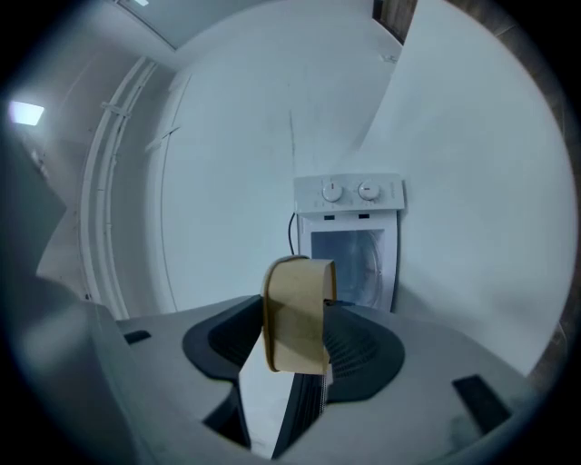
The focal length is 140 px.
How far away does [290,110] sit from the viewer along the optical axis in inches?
24.90

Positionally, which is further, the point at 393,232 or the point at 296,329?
the point at 393,232

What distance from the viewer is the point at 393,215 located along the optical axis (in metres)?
0.286

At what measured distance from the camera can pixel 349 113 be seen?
1.834 feet

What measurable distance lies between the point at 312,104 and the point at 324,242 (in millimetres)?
770

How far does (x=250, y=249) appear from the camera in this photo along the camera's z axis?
0.738m

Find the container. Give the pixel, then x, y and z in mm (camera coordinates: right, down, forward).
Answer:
[294, 314], at (3, 63, 93)

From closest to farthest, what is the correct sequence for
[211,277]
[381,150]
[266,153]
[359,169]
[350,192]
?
1. [350,192]
2. [381,150]
3. [359,169]
4. [266,153]
5. [211,277]

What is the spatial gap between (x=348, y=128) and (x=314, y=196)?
564mm

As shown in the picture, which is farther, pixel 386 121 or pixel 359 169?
pixel 359 169

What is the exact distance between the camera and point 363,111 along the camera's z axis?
538 millimetres

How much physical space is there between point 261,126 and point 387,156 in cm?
68.7

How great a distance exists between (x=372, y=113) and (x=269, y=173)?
64.7cm

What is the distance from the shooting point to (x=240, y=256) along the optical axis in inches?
29.84

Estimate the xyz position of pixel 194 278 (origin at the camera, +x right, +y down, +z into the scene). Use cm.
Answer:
(-72.3, 36.3, 87.6)

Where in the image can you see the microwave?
(349, 240)

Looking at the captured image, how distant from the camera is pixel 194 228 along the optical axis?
83.8cm

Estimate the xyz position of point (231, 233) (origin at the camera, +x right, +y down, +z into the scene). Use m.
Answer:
(-0.343, 0.022, 0.761)

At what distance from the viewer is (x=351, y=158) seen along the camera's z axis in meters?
0.577
